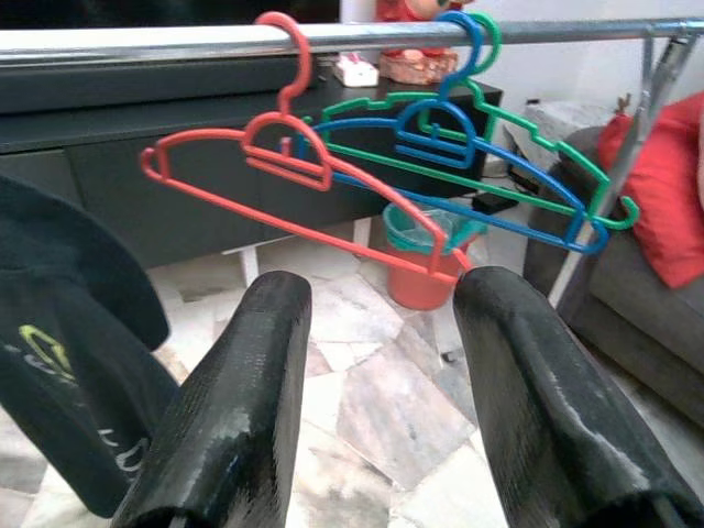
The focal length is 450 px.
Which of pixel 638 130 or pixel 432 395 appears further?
pixel 432 395

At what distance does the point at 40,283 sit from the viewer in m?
0.319

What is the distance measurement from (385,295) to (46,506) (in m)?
0.931

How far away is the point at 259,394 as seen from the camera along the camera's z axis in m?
0.060

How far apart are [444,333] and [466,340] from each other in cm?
120.7

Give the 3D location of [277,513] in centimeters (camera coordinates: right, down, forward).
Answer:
(-1.1, 3.7, 6.7)

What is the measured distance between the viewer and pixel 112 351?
347 millimetres

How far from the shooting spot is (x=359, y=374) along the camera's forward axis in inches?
44.24

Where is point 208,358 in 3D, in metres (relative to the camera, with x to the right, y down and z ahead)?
(-0.022, 0.014, 0.069)

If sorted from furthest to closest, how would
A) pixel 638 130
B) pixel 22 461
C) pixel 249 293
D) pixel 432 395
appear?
1. pixel 432 395
2. pixel 22 461
3. pixel 638 130
4. pixel 249 293

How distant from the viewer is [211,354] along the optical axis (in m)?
0.069

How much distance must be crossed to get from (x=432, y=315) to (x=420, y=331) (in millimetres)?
86

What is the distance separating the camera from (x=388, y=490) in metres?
0.899

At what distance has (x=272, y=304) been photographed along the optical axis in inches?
3.18

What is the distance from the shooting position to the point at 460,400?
1.090 meters

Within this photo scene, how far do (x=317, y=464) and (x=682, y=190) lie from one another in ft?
3.012

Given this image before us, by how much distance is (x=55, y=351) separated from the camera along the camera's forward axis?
14.15 inches

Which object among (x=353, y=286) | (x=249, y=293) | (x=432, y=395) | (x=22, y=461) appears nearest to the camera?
(x=249, y=293)

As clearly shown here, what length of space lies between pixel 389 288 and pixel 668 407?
75.4 centimetres

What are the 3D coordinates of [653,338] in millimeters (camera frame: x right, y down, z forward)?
(648, 152, 959)

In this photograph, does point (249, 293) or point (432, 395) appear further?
point (432, 395)

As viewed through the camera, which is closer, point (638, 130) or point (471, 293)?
point (471, 293)

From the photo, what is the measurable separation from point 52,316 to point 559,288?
77.0 cm
